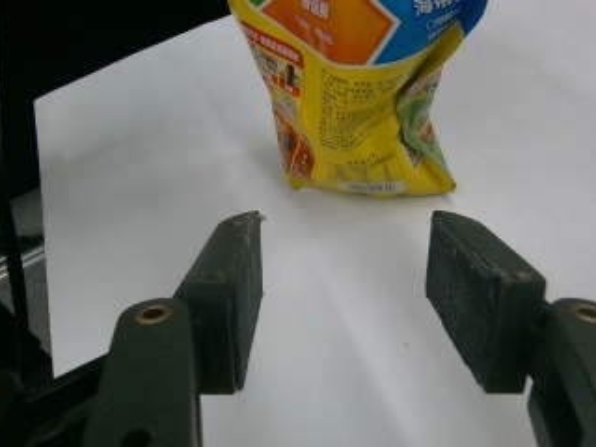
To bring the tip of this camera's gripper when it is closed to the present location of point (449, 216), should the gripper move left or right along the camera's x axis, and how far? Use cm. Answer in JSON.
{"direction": "right", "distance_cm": 2.6}

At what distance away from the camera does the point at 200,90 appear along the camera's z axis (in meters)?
0.34

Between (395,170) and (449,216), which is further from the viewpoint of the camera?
(395,170)

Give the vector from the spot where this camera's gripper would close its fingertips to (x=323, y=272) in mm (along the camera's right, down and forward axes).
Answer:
(0, 18, 102)

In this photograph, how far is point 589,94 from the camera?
0.24 meters

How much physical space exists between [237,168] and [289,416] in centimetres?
16.4

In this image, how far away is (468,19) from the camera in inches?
5.38

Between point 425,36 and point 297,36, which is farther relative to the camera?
point 297,36

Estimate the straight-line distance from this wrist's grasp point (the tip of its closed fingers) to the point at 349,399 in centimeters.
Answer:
9.1

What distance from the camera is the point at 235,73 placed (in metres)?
0.35

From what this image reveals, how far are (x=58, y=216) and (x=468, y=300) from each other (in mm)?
295

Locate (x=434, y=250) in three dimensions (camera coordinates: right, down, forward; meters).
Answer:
(0.036, 0.007, 0.104)

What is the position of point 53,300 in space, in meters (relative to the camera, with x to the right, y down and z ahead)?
(-0.148, 0.047, 0.249)

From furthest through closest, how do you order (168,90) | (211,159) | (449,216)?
(168,90)
(211,159)
(449,216)

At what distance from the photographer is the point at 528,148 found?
0.751 feet

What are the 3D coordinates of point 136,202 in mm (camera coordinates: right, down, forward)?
(-111, -15, 282)

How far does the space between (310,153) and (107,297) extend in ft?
0.48

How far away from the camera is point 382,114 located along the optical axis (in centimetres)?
17.2

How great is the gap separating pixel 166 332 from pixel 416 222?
0.574 feet

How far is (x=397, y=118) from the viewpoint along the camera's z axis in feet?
0.59

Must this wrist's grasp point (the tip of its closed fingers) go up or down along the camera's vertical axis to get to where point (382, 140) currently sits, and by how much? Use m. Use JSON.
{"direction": "up", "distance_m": 0.047}

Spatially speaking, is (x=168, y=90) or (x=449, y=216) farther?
(x=168, y=90)

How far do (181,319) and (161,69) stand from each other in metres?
0.36

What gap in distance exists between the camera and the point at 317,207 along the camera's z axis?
0.789ft

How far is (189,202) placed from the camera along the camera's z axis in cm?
27.0

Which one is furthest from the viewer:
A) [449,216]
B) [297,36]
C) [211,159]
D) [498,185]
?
[211,159]

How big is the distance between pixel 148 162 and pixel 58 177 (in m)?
0.08
